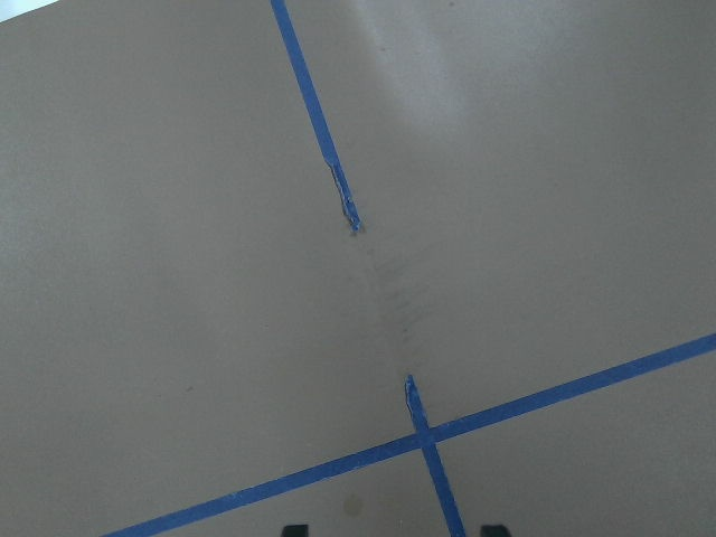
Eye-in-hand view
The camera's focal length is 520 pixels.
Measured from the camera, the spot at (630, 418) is 0.33 meters away.
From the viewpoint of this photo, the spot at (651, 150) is 0.36 meters away.
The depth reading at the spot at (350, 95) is 0.38 meters.
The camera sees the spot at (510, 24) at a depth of 0.38 meters.
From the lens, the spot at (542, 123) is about 0.36 meters away.
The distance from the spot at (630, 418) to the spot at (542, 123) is 0.21 meters.
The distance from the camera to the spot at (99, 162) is 0.39 meters.
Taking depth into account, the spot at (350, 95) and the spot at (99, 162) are 0.19 meters apart.
